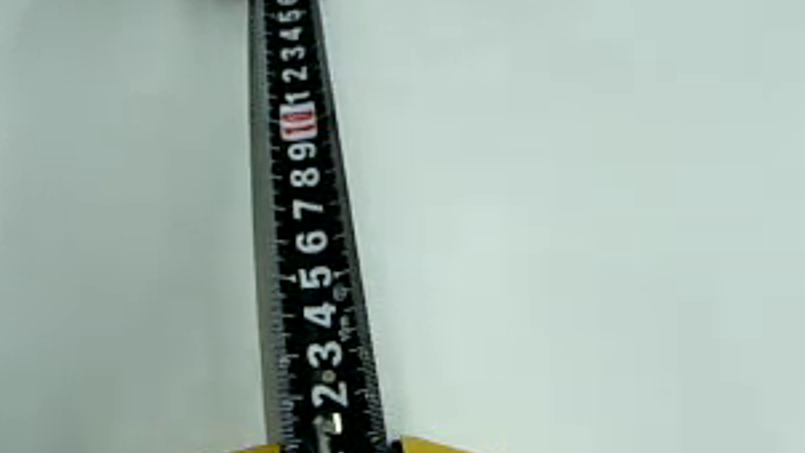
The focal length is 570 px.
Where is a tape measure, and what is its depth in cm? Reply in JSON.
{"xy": [331, 433], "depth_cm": 11.4}
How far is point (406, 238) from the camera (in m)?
0.159
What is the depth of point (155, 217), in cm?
16.3
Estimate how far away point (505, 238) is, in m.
0.158
